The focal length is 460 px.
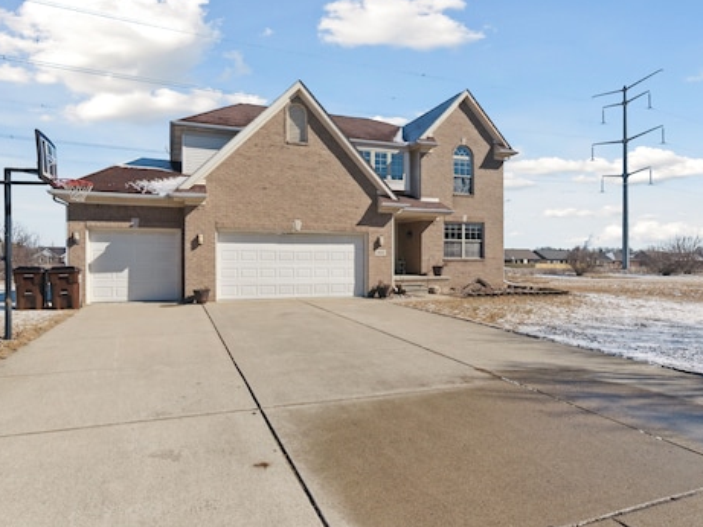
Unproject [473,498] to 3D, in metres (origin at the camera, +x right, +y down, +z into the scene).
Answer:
(0.87, 1.69, 3.45)

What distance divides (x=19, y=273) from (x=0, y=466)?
11864 millimetres

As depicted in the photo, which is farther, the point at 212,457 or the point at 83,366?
the point at 83,366

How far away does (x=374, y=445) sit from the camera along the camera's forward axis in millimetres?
4344

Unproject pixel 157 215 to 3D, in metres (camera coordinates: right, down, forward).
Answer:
(-6.63, -1.66, 15.48)

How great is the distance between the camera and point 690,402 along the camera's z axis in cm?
574

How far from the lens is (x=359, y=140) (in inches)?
831

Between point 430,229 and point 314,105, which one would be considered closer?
point 314,105

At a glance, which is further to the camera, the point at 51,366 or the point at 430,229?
the point at 430,229

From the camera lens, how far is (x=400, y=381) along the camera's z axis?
641cm

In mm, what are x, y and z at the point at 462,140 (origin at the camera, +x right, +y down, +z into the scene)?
(5353, -5970, 22339)

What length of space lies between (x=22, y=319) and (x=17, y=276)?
2161 mm

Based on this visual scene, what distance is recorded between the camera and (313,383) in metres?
6.27

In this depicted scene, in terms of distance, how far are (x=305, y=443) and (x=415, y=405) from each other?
160cm

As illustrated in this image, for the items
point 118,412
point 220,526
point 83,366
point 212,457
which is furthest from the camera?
point 83,366

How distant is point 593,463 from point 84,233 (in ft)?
50.3

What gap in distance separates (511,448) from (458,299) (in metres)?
13.9

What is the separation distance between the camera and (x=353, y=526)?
122 inches

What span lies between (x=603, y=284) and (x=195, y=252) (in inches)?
1029

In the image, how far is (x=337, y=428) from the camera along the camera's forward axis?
4720 millimetres

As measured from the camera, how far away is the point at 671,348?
29.1 feet

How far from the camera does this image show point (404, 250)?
22.6 metres

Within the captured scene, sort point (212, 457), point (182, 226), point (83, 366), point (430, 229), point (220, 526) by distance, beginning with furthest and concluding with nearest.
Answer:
point (430, 229) > point (182, 226) > point (83, 366) > point (212, 457) > point (220, 526)
